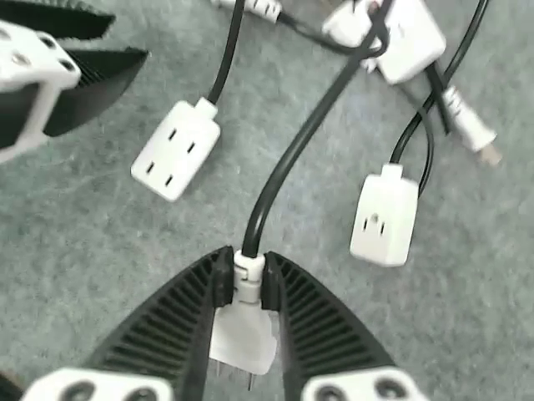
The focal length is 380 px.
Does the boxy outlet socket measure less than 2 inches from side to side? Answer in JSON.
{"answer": true}

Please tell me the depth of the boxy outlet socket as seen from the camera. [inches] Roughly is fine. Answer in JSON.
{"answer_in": 9}

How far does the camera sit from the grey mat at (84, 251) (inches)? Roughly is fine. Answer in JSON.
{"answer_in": 9}

